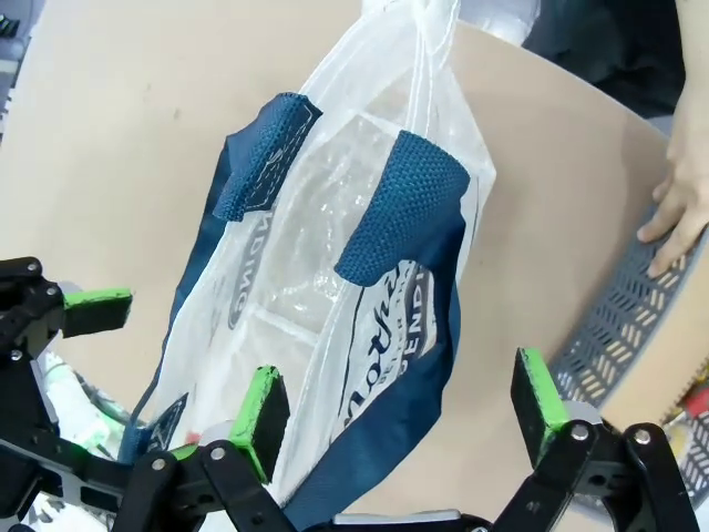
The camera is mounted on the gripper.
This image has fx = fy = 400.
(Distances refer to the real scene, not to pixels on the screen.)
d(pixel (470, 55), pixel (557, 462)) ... 37.8 cm
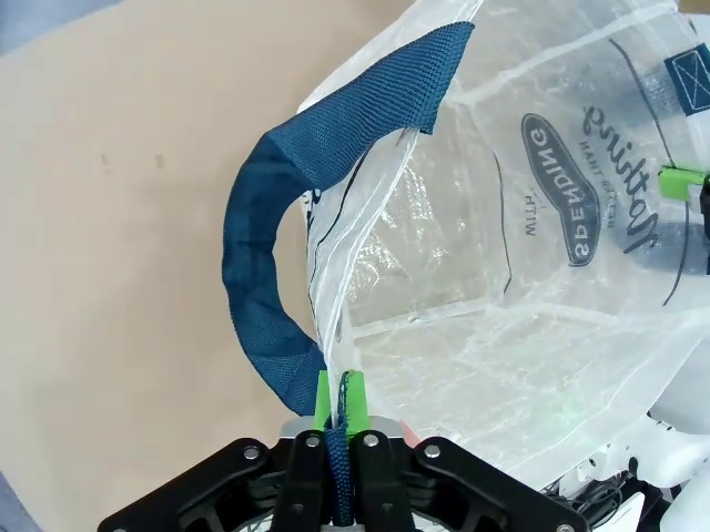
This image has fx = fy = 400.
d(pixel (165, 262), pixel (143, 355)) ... 9.8 cm
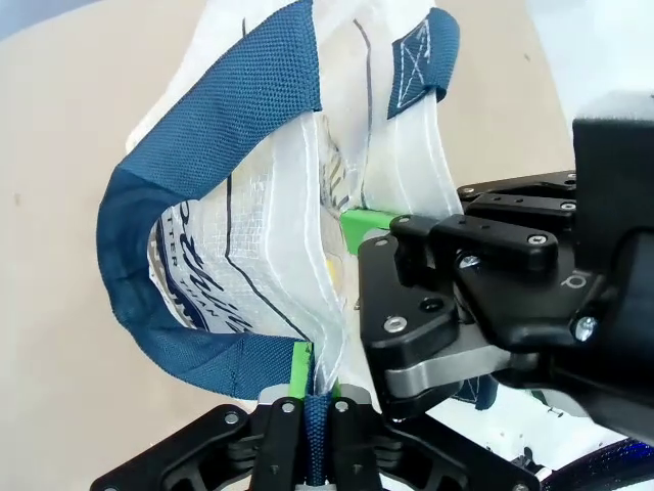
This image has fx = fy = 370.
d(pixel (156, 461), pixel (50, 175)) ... 34.3 cm
